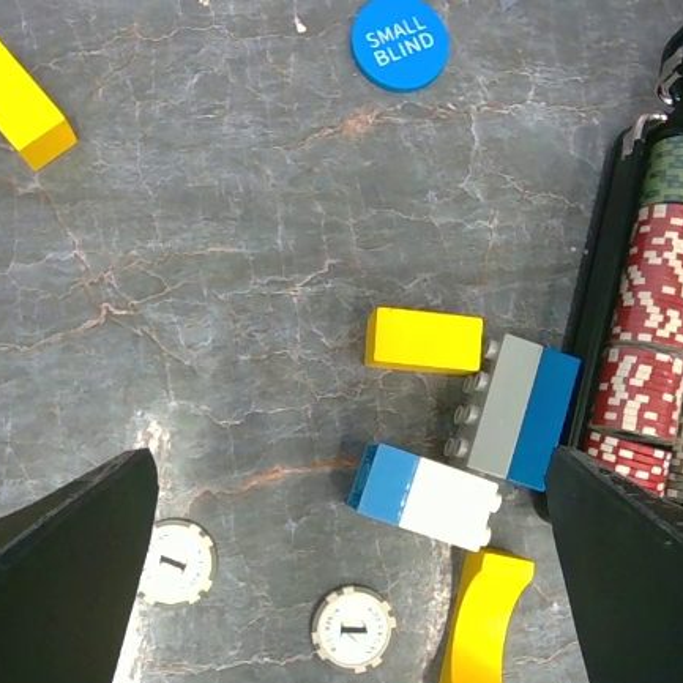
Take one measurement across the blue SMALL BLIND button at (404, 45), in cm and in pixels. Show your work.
Actual span ≈ 5.0 cm
Edges: (350, 45), (448, 45)
Span in the image = 448 - 350 = 98 px
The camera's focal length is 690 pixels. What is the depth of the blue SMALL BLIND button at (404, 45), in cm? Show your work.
Distance = focal length * actual span / span in the image = 690 * 5.0 / 98 = 35.2 cm
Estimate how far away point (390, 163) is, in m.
0.34
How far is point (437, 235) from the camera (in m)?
0.34
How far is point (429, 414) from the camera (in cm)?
33.4
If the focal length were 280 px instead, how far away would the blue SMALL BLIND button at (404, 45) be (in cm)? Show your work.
Distance = focal length * actual span / span in the image = 280 * 5.0 / 98 = 14.3 cm
